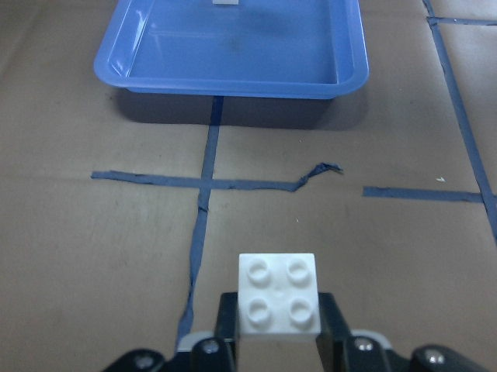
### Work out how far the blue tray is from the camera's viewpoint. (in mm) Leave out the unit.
403

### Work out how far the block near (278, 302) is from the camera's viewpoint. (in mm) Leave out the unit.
143

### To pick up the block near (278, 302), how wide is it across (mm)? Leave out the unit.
31

